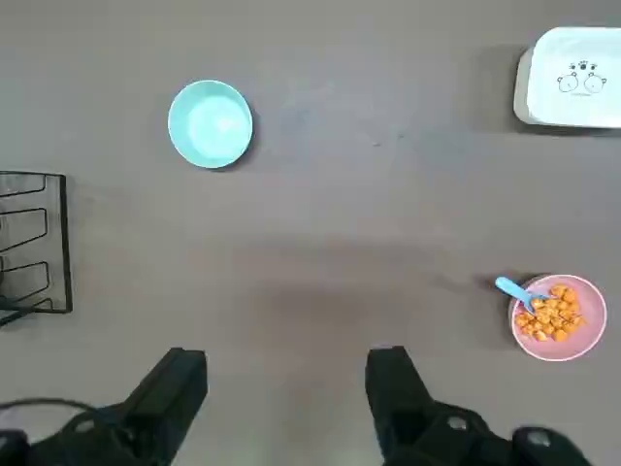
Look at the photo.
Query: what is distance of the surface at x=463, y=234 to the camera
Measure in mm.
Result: 584 mm
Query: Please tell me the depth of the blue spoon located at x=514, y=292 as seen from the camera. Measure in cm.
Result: 51.8 cm
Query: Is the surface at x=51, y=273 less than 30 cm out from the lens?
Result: No
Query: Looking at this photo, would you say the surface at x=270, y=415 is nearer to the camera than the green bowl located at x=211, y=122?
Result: No
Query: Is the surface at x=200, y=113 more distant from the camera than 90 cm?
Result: No
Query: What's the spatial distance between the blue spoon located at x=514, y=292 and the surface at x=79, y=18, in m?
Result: 0.740 m
